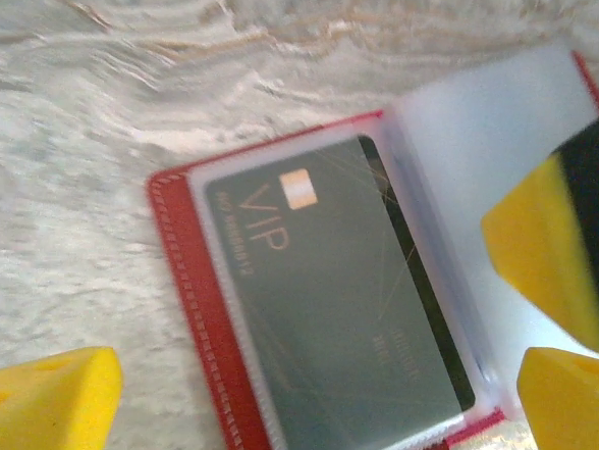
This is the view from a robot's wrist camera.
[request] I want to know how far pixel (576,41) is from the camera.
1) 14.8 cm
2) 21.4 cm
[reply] 1)
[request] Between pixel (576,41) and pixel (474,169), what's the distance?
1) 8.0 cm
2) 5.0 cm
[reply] 1)
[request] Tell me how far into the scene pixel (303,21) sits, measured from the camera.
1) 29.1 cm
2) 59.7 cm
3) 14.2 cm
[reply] 3)
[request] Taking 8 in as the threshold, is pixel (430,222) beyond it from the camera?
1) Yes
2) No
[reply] 2)
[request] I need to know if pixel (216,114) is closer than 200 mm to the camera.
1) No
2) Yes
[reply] 2)
